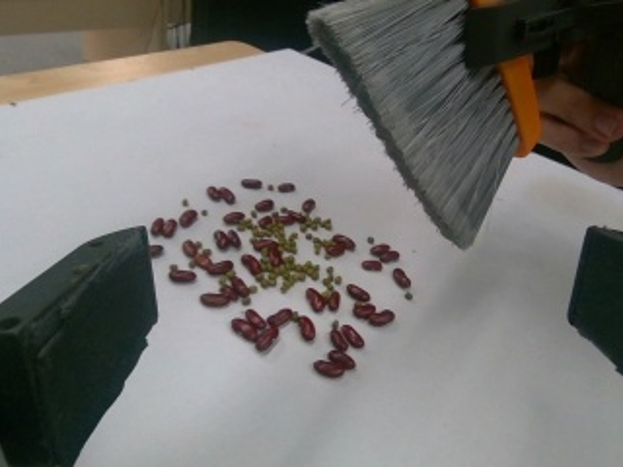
> What depth does the camera see the surface at (300, 392) at in inches?
8
> Checking: how far is the surface at (209, 102) from the surface at (417, 22) in inches?
13
> Roughly how far is the surface at (283, 248) from the surface at (300, 392) in the actual scene in inches?
4
> How far does the surface at (217, 234) sit from the surface at (337, 380) in inches?
5
